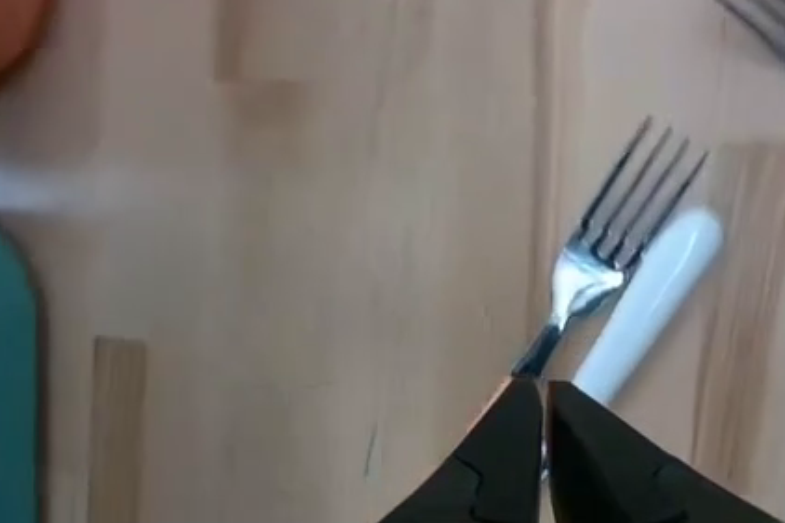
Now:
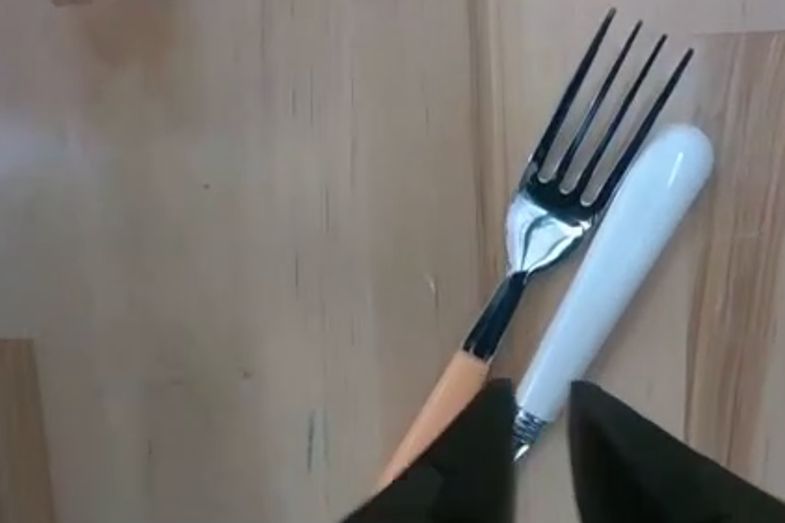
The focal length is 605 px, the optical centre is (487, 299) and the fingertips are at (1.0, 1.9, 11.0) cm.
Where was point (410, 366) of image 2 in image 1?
[462, 389]
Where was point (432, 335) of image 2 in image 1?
[485, 363]
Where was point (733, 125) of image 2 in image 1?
[739, 214]
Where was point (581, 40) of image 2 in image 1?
[623, 137]
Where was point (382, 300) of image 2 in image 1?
[446, 331]
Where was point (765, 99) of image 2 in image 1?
[765, 195]
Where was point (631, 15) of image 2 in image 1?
[663, 122]
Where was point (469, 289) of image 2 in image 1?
[519, 329]
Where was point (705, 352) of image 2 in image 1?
[711, 397]
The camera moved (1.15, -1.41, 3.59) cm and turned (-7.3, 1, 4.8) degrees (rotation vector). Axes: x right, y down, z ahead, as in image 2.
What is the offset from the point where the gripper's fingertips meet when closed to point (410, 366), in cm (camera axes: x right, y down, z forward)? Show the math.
Same point in image 1: (462, 389)
Lens distortion: small
With the camera's turn undone = (462, 389) rotated by (7.3, -1, -4.8) degrees = (456, 314)
Disparity in y = 314 - 366 = -52 px
Pixels from centre = 314 - 299 = 15 px
Depth = (focal length * move down - pixels from centre * move ahead) / disparity = (605 * (-1.41) - 15 * 3.59) / (-52) = (-853.05 - 53.85) / (-52) = -906.9 / (-52) = 17.4 cm
Right of the camera = (x - centre x) * depth / focal length = (410 - 487) * 17.4 / 605 = -2.2 cm
Down from the camera = (y - centre y) * depth / focal length = (366 - 299) * 17.4 / 605 = 1.9 cm
From the fingertips = (right, down, depth) - fingertips = (-2.2, 1.9, 17.4) - (1.0, 1.9, 11.0) = (-3.2, 0.0, 6.4) cm
Between the fingers? no
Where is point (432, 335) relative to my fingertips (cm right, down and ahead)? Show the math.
Same point in image 1: (485, 363)
Lens distortion: small
With the camera's turn undone = (485, 363) rotated by (7.3, -1, -4.8) degrees = (477, 286)
Disparity in y = 286 - 335 = -49 px
Pixels from centre = 286 - 299 = -13 px
Depth = (focal length * move down - pixels from centre * move ahead) / disparity = (605 * (-1.41) - (-13) * 3.59) / (-49) = (-853.05 - (-46.67)) / (-49) = -806.38 / (-49) = 16.5 cm
Right of the camera = (x - centre x) * depth / focal length = (432 - 487) * 16.5 / 605 = -1.5 cm
Down from the camera = (y - centre y) * depth / focal length = (335 - 299) * 16.5 / 605 = 1.0 cm
From the fingertips = (right, down, depth) - fingertips = (-1.5, 1.0, 16.5) - (1.0, 1.9, 11.0) = (-2.5, -0.9, 5.5) cm
Between the fingers? no
